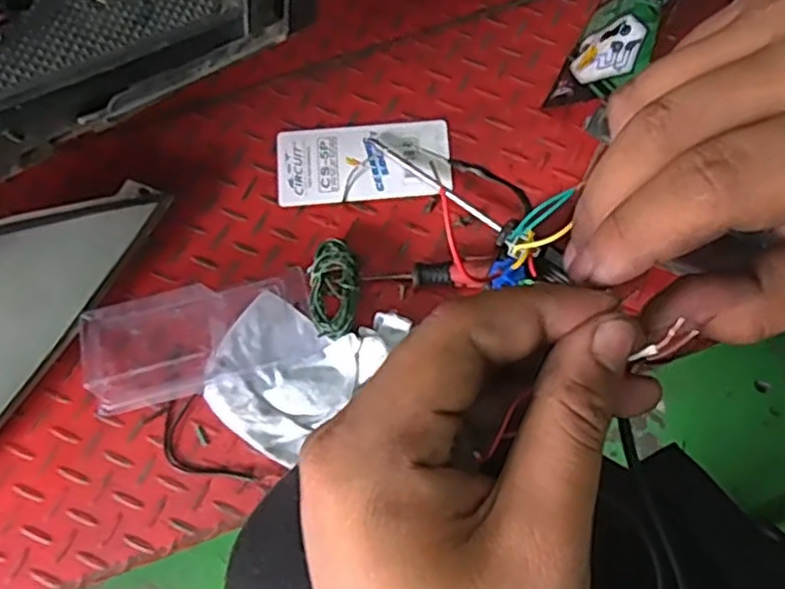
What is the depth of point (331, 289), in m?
0.550
